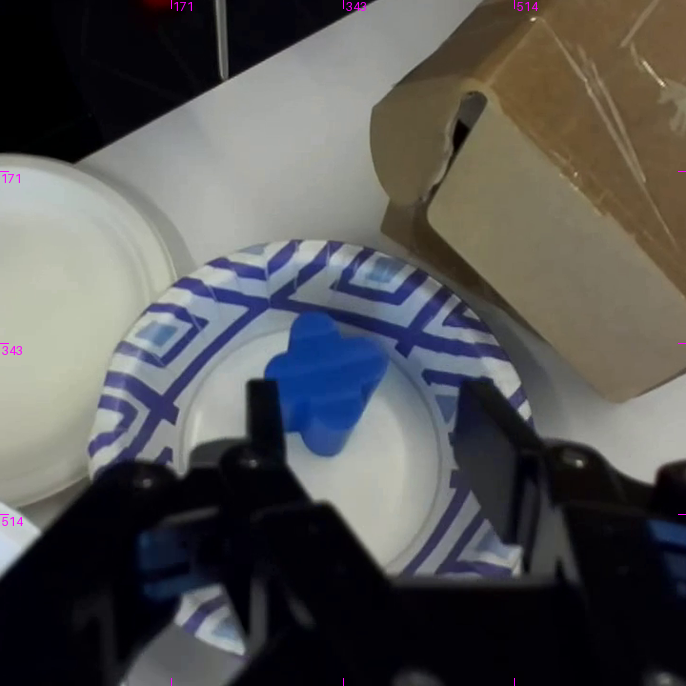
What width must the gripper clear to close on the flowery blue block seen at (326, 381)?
4cm
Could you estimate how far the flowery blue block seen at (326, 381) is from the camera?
23cm
